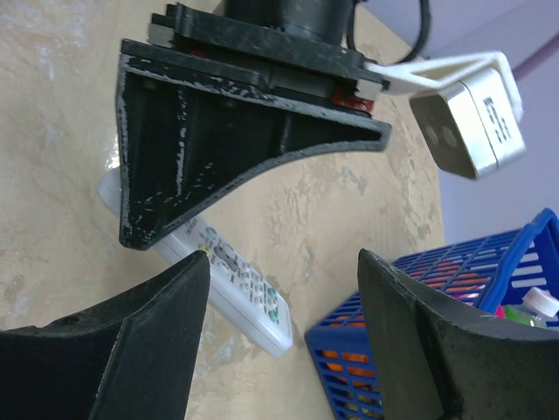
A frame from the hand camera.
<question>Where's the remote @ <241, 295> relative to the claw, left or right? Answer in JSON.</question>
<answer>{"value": "left"}</answer>
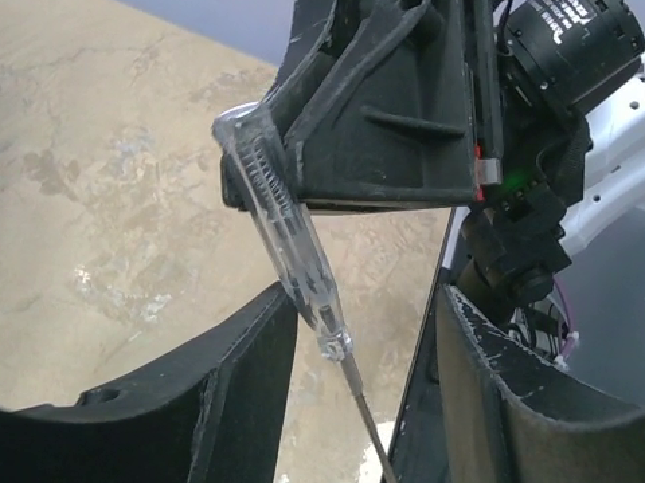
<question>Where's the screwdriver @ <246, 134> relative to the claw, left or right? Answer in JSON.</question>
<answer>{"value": "left"}</answer>
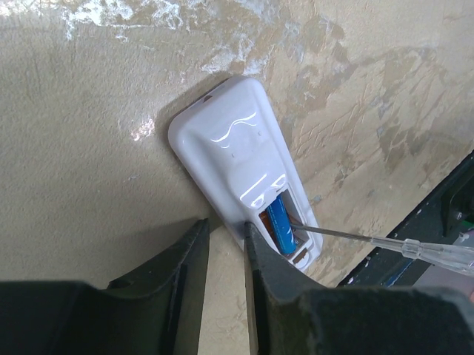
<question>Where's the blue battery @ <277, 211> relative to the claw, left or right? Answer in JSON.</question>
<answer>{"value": "right"}</answer>
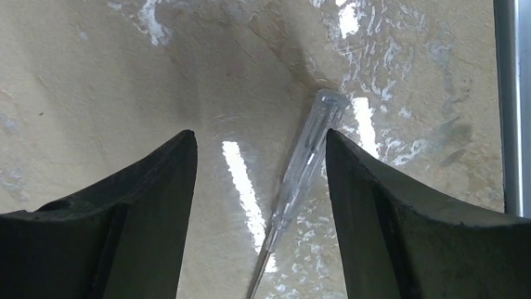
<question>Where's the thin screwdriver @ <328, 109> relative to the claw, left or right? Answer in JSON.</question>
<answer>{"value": "right"}</answer>
